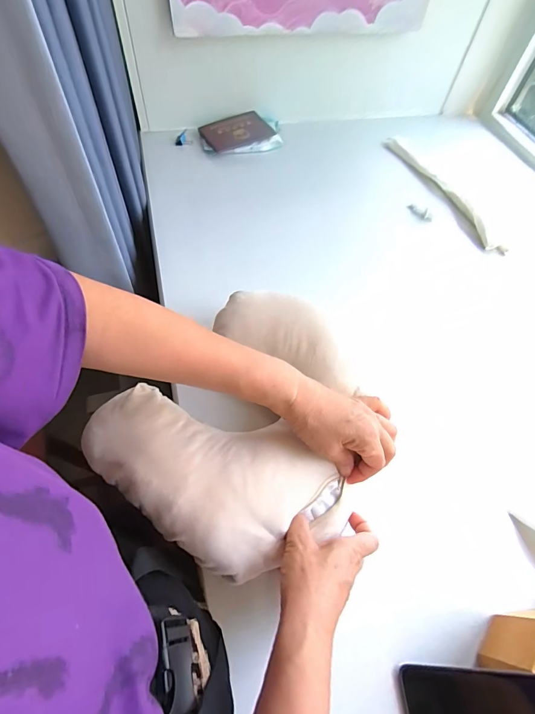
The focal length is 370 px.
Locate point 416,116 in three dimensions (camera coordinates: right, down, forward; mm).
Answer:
(400, -643, 980)

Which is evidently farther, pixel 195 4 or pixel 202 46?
pixel 202 46

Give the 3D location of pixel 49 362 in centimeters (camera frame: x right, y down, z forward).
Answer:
(-15.6, 0.4, 26.3)

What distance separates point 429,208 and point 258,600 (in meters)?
0.75

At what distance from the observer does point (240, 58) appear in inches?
30.50

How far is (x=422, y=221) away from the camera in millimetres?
748

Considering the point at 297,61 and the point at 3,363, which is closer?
the point at 3,363

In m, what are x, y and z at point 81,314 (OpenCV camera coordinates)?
(-0.139, -0.032, 0.273)

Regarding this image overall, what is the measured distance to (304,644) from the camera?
25.3 cm

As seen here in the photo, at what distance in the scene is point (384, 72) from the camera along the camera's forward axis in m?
0.85

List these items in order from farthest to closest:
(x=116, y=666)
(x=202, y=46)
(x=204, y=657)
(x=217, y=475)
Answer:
(x=202, y=46)
(x=217, y=475)
(x=204, y=657)
(x=116, y=666)

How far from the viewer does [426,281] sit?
2.521ft

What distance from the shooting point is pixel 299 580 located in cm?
28.9

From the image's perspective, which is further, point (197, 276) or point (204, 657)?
point (197, 276)

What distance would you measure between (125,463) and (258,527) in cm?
13.8

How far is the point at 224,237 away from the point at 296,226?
8.38 inches

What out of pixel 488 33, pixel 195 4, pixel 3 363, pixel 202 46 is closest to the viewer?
pixel 3 363

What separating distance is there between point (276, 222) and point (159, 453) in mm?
835

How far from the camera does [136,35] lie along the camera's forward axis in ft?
2.51

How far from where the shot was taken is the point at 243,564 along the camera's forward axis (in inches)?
13.05

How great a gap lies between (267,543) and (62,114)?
521 millimetres

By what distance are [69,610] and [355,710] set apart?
0.33m

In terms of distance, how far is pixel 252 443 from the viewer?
1.225 ft
